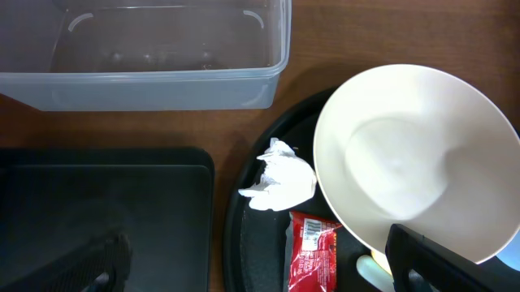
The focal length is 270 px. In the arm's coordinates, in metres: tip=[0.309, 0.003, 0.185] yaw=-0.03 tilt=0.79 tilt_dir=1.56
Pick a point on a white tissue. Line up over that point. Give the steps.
White tissue: at (286, 187)
Where the gripper would land: (263, 239)
Error right in the picture ≈ 0.022 m
Error up in the picture ≈ 0.049 m
Picture right, in the arm's axes = (cos(yaw), sin(yaw)) = (cos(-0.03), sin(-0.03)) = (1.000, -0.030)
Picture up, in the arm's axes = (-sin(yaw), cos(yaw)) = (0.030, 1.000)
Move = error right * picture right + error up * picture up = 0.022 * (1.000, -0.030) + 0.049 * (0.030, 1.000) = (0.023, 0.048) m
Target = tip + move = (0.309, 0.003) + (0.023, 0.048) = (0.332, 0.051) m
Length of the move = sqrt(0.023^2 + 0.048^2) = 0.053 m
Lined up before moving (within 0.02 m)? 0.053 >= 0.02, so no
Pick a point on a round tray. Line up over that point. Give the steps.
Round tray: at (255, 227)
Where the gripper would land: (263, 239)
Error right in the picture ≈ -0.008 m
Error up in the picture ≈ 0.013 m
Picture right, in the arm's axes = (cos(yaw), sin(yaw)) = (cos(-0.03), sin(-0.03)) = (1.000, -0.030)
Picture up, in the arm's axes = (-sin(yaw), cos(yaw)) = (0.030, 1.000)
Move = error right * picture right + error up * picture up = -0.008 * (1.000, -0.030) + 0.013 * (0.030, 1.000) = (-0.008, 0.013) m
Target = tip + move = (0.309, 0.003) + (-0.008, 0.013) = (0.301, 0.016) m
Length of the move = sqrt((-0.008)^2 + 0.013^2) = 0.015 m
Lined up before moving (within 0.02 m)? 0.015 < 0.02, so yes
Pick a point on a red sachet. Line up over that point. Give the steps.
Red sachet: at (311, 231)
Where the gripper would land: (263, 239)
Error right in the picture ≈ 0.048 m
Error up in the picture ≈ 0.008 m
Picture right, in the arm's axes = (cos(yaw), sin(yaw)) = (cos(-0.03), sin(-0.03)) = (1.000, -0.030)
Picture up, in the arm's axes = (-sin(yaw), cos(yaw)) = (0.030, 1.000)
Move = error right * picture right + error up * picture up = 0.048 * (1.000, -0.030) + 0.008 * (0.030, 1.000) = (0.048, 0.007) m
Target = tip + move = (0.309, 0.003) + (0.048, 0.007) = (0.357, 0.010) m
Length of the move = sqrt(0.048^2 + 0.007^2) = 0.049 m
Lined up before moving (within 0.02 m)? 0.049 >= 0.02, so no
